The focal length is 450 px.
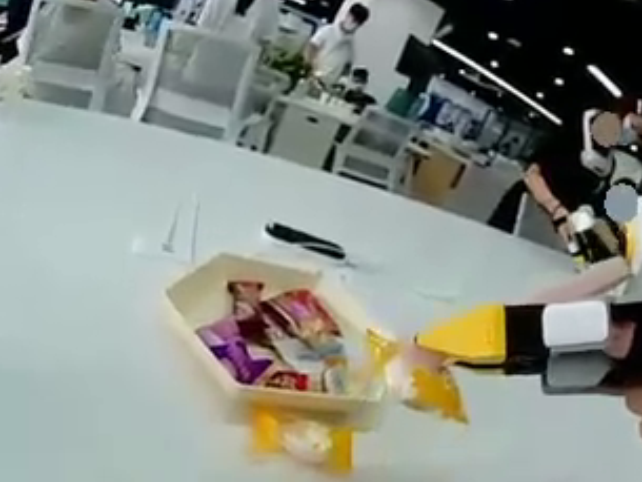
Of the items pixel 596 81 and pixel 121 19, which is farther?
pixel 596 81

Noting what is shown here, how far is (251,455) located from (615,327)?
0.24m

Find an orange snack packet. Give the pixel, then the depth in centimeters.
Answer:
(434, 388), 21.3 centimeters

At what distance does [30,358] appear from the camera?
0.27 meters

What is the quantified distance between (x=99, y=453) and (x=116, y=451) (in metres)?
0.01

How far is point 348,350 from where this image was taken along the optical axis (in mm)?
406

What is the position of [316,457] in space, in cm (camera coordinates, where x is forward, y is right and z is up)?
(28.1, -0.7, -14.8)

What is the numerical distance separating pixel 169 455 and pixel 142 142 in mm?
714

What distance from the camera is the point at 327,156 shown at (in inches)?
120.47

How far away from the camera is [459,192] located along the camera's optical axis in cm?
459.4

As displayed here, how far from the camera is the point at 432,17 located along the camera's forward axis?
16.806 ft

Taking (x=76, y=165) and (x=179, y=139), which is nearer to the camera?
(x=76, y=165)

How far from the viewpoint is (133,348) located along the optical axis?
0.33 m

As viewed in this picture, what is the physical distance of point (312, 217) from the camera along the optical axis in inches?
30.57

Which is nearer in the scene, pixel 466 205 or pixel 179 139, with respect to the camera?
pixel 179 139

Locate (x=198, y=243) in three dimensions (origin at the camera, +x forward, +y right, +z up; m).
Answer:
(0.530, -0.150, 0.000)

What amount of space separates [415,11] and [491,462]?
5.77 metres

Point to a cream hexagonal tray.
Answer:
[194,306]

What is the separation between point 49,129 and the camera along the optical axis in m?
0.70
